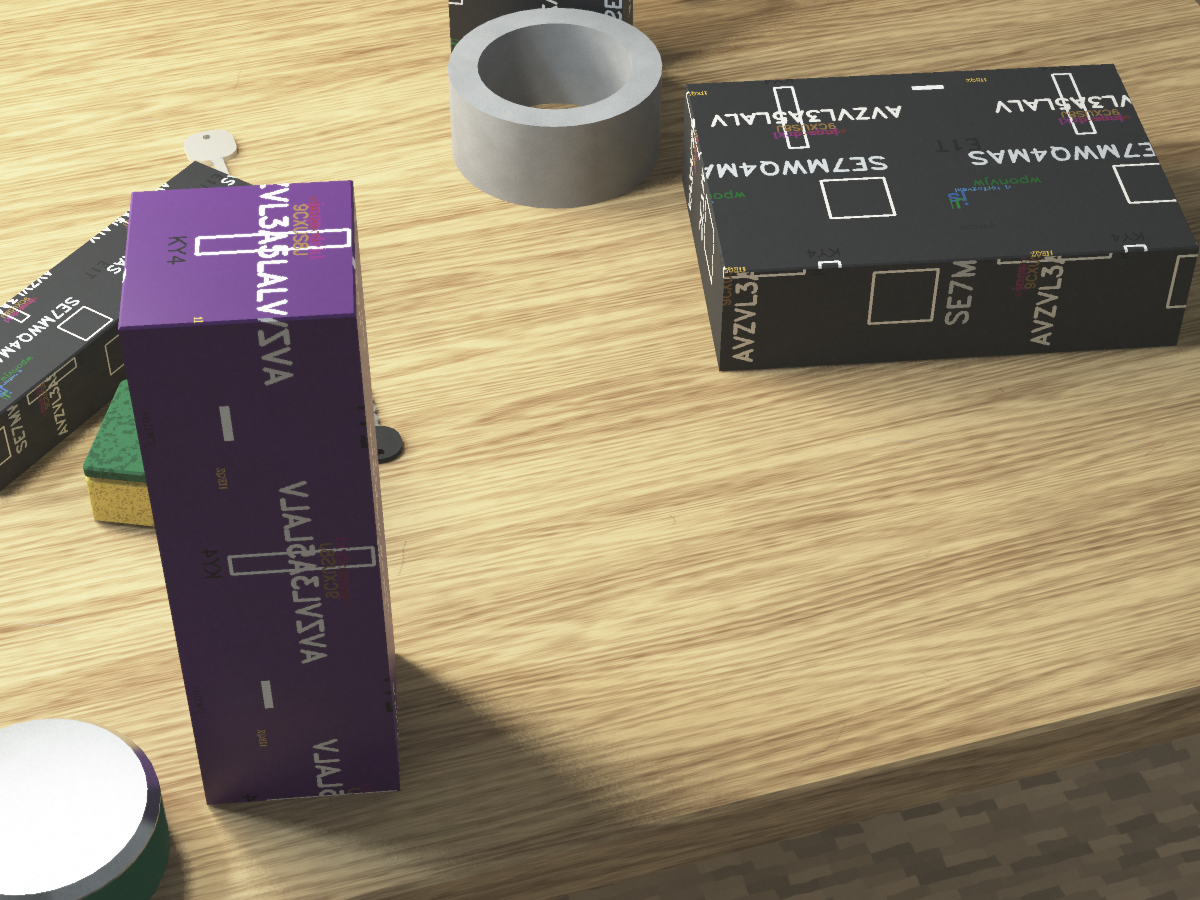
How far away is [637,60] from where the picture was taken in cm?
109.9

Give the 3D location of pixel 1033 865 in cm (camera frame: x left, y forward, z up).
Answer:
(-33.8, 174.4, -32.4)

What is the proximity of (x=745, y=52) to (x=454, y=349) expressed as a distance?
0.930 feet

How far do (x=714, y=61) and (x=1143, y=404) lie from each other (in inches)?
12.83

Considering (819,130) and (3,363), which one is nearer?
(3,363)

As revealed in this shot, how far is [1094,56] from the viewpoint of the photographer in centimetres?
119.0

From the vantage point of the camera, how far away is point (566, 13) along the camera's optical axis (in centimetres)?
113.0

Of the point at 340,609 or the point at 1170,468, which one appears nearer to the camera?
the point at 340,609

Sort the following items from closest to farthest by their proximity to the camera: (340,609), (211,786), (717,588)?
(340,609)
(211,786)
(717,588)

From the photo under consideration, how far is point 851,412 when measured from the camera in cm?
98.2

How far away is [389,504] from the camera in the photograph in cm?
93.9

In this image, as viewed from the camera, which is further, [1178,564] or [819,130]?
[819,130]

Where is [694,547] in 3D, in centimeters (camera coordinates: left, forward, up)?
(-3.9, 92.1, -4.0)

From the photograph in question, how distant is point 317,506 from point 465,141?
405 mm

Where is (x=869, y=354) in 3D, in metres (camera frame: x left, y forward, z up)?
(-0.121, 1.002, 0.043)

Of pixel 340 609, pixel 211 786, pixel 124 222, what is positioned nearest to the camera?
pixel 340 609

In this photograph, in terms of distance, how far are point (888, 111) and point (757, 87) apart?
64 millimetres

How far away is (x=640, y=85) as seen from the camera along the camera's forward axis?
3.553 ft

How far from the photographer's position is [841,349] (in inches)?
39.29

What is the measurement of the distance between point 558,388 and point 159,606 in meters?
0.206

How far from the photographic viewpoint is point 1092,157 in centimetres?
102.5

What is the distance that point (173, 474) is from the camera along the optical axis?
0.709m

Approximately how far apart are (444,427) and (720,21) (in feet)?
1.160
